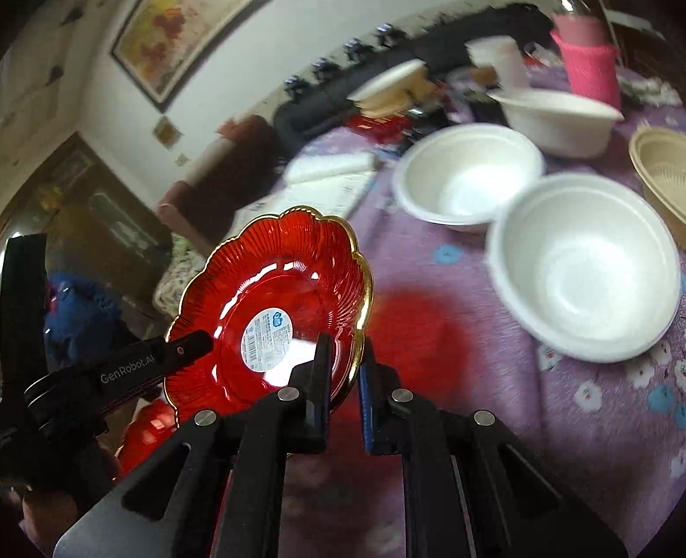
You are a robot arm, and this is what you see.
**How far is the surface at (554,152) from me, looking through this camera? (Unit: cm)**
That's 17.3cm.

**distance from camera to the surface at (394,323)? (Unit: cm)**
The camera is 19.9cm from the surface at (394,323).

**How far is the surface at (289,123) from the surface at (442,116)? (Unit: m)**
Estimated: 1.370m.

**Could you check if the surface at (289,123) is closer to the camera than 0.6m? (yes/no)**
No.

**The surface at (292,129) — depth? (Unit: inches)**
Maybe 55.1in.

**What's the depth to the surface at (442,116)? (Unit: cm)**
29.5cm, roughly.

